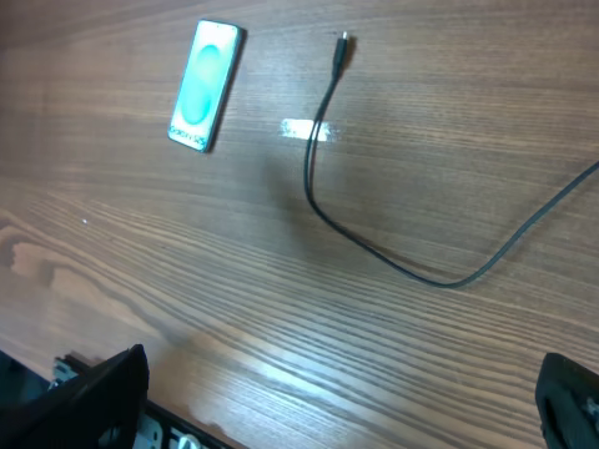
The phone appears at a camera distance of 0.454 m.
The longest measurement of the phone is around 0.142 m.
